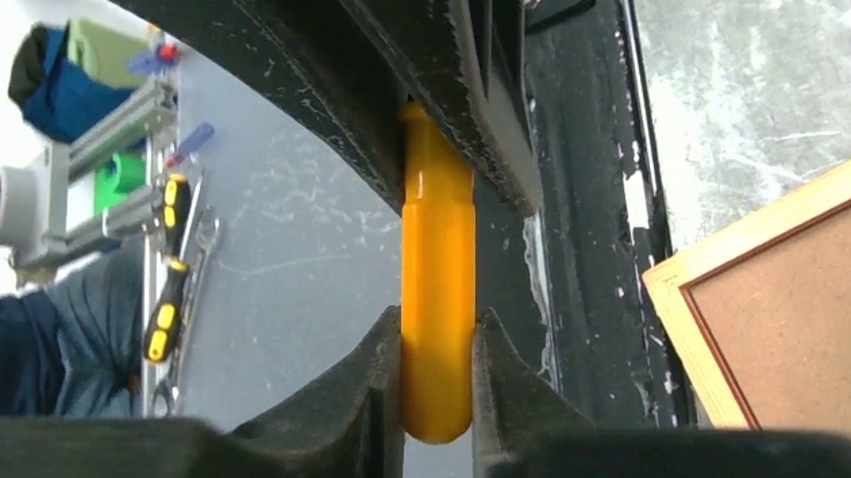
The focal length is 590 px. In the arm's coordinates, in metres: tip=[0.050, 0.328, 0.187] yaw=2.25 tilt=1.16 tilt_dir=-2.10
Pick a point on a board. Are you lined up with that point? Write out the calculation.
Board: at (843, 308)
Where the gripper would land if lowered vertically: (668, 330)
Error right in the image: about 0.069 m
Error up in the image: about 0.007 m
Image right, in the arm's axes = (cos(yaw), sin(yaw)) = (cos(2.25), sin(2.25)) = (-0.628, 0.778)
Image up, in the arm's axes = (-sin(yaw), cos(yaw)) = (-0.778, -0.628)
Move = error right * image right + error up * image up = 0.069 * (-0.628, 0.778) + 0.007 * (-0.778, -0.628) = (-0.049, 0.049) m
Target = tip + move = (0.050, 0.328) + (-0.049, 0.049) = (0.001, 0.377) m
Length of the move = sqrt((-0.049)^2 + 0.049^2) = 0.069 m
Lined up (within 0.02 m)? 0.069 >= 0.02, so no
